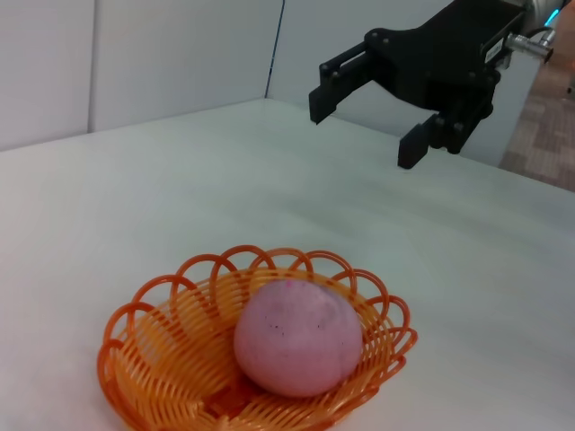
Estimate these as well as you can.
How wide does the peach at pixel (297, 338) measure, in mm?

The peach at pixel (297, 338): about 62mm.

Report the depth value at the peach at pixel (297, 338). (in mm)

About 247mm.

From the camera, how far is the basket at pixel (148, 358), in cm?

Its depth is about 25.0cm.

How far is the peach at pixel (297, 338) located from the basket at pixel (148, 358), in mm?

approx 68mm

